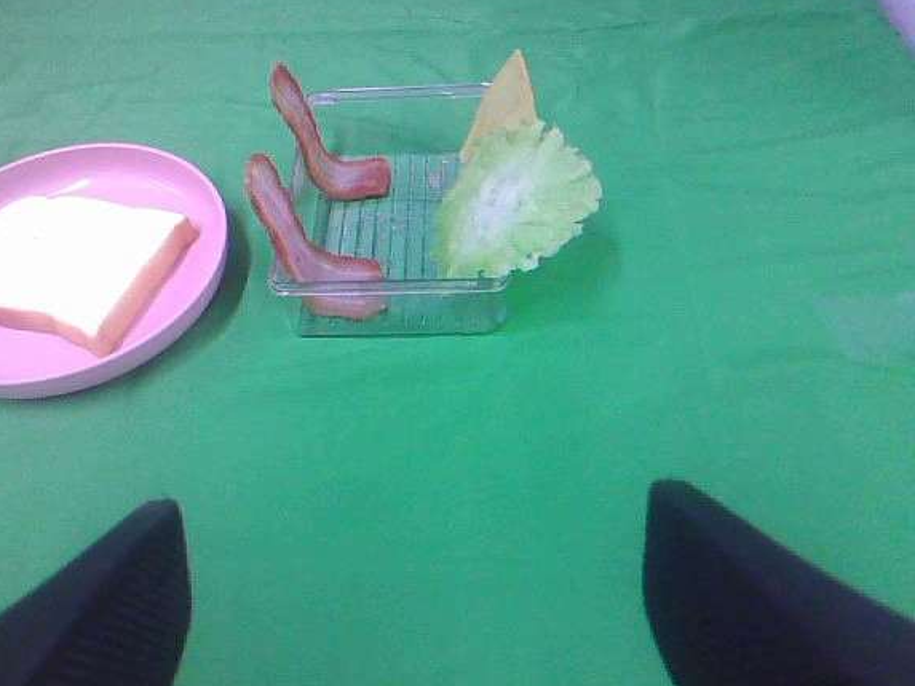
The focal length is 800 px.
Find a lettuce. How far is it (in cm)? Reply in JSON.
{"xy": [526, 190], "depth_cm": 45.0}
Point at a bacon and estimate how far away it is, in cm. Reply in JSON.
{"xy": [345, 179], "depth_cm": 54.1}
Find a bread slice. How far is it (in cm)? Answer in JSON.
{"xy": [72, 267], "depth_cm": 47.7}
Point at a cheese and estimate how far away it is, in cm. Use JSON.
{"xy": [508, 102], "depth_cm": 49.6}
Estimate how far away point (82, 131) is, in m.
0.622
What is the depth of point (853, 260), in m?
0.475
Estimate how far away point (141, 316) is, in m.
0.480
